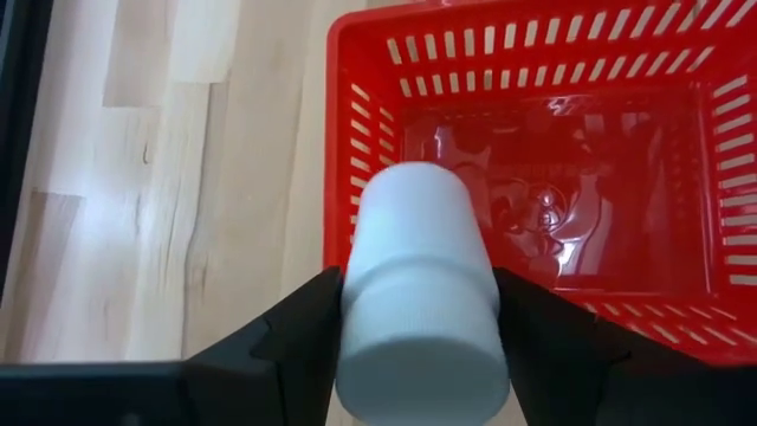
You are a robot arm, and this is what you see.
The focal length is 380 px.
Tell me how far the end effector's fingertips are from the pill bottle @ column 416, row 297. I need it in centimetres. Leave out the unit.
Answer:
3.4
